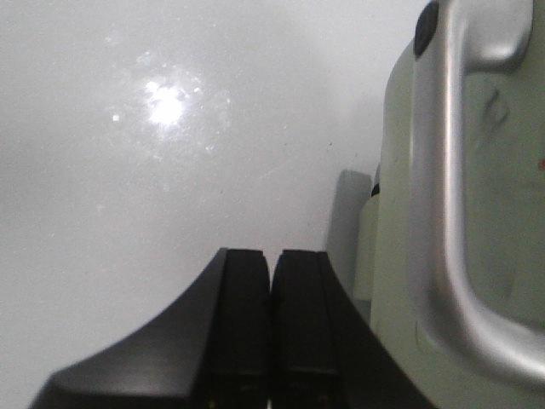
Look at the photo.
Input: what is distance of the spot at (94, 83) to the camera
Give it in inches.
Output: 13.3 inches
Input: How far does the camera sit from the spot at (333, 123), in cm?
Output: 40.0 centimeters
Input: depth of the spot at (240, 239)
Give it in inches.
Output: 13.4 inches
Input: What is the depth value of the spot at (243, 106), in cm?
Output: 37.5 centimeters
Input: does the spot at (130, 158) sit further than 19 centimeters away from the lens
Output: Yes
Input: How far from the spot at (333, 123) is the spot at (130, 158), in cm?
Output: 18.8 centimeters
